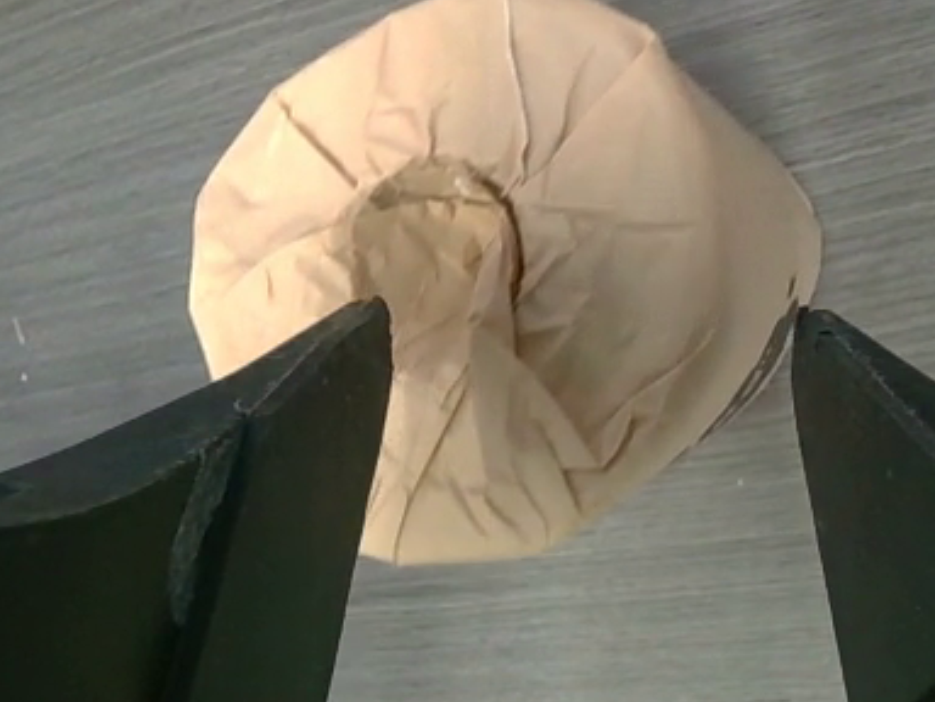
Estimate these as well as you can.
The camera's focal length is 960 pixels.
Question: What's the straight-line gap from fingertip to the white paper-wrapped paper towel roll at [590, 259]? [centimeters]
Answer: 1.4 cm

